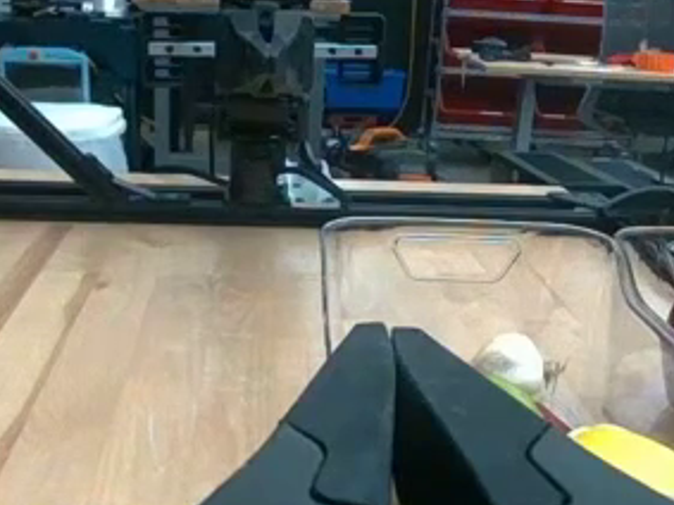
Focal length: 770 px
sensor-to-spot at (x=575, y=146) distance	3.7 meters.
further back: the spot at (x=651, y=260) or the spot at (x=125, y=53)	The spot at (x=125, y=53).
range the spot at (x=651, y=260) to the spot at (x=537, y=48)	3.6 meters.
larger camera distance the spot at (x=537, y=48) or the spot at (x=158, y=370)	The spot at (x=537, y=48).
